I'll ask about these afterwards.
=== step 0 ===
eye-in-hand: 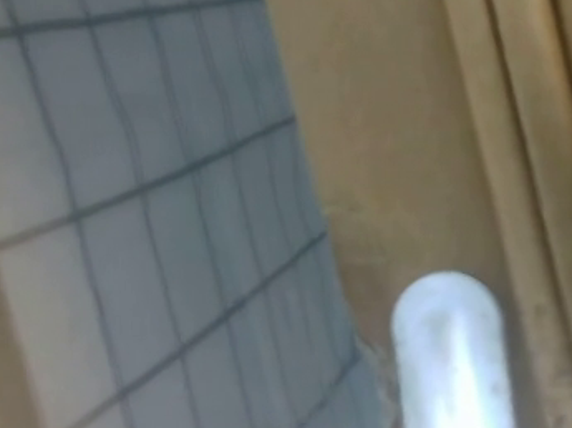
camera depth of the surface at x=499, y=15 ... 5.1 inches.
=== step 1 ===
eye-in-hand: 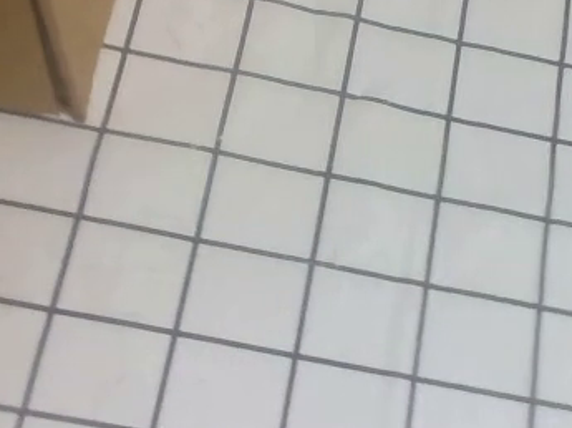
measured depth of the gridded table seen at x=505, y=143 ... 17.1 inches.
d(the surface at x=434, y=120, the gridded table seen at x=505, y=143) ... 1.3 inches.
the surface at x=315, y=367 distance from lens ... 15.4 inches.
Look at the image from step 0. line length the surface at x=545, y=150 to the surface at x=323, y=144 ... 1.3 inches.
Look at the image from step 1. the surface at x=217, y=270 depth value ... 16.0 inches.
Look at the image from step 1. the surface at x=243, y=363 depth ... 15.4 inches.
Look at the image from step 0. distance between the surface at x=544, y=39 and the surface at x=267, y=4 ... 1.7 inches.
